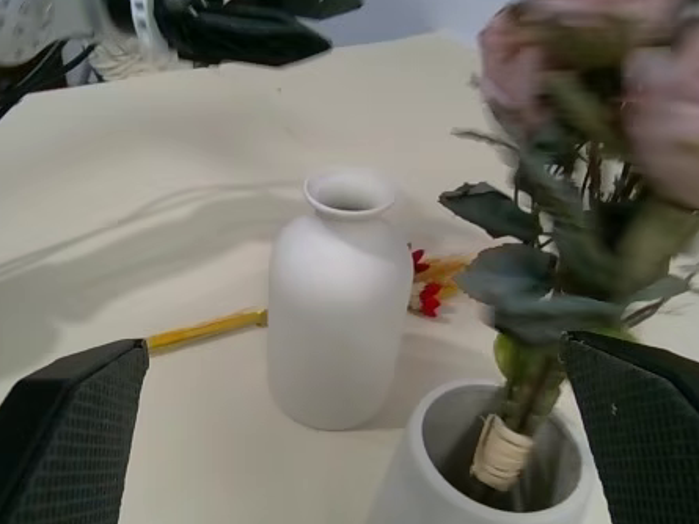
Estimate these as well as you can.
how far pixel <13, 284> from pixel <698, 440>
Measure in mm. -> 437 mm.
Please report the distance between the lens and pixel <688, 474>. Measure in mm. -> 71 mm.
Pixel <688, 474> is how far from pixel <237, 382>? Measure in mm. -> 315 mm.
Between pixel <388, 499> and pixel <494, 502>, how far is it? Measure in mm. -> 36 mm.
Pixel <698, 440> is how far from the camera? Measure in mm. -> 70 mm.
